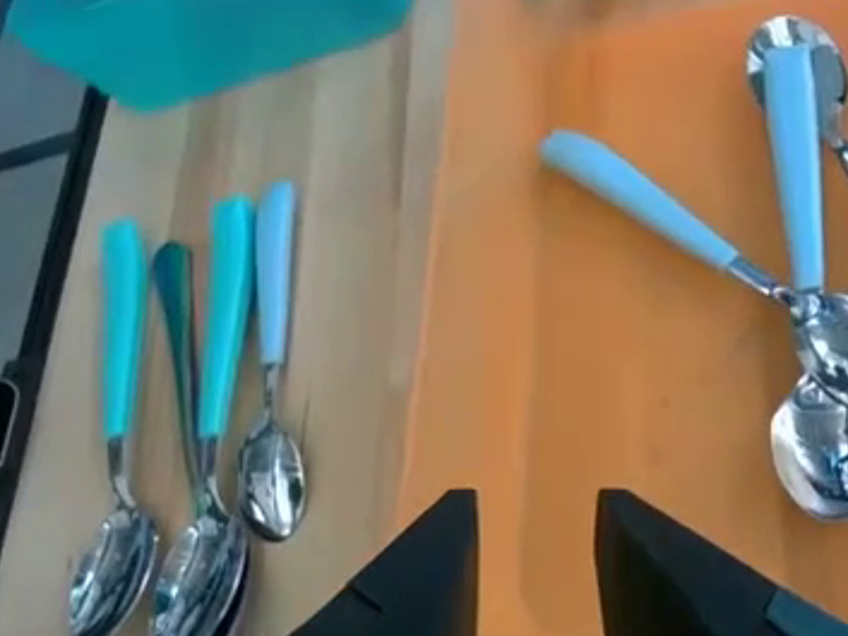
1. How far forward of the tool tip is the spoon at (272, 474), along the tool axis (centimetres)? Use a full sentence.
Only counting the approach direction, the spoon at (272, 474) is forward of the fingertip plane by 16.8 cm.
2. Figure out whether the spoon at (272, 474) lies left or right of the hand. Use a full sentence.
Compared with the jaws, the spoon at (272, 474) is off to the left.
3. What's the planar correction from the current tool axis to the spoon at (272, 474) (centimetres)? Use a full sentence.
It's 8.8 cm left and 7.3 cm down in the gripper's frame.
